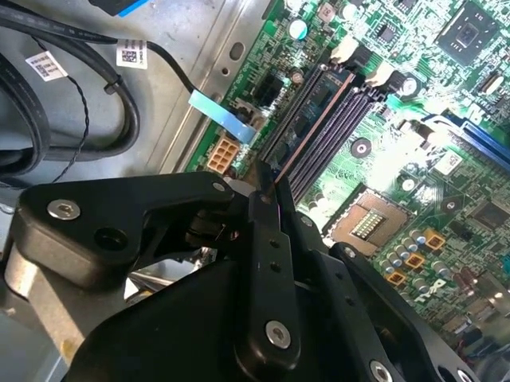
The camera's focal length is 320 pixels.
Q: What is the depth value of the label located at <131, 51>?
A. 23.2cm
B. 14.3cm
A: B. 14.3cm
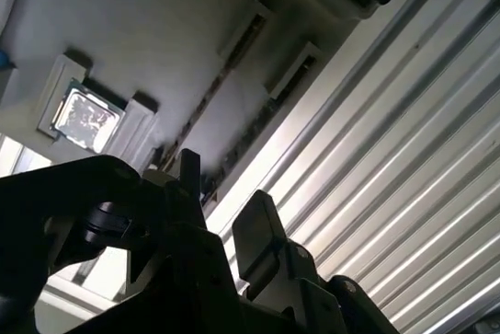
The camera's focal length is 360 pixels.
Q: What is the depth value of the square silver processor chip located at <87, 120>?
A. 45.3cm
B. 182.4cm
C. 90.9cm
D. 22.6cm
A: D. 22.6cm
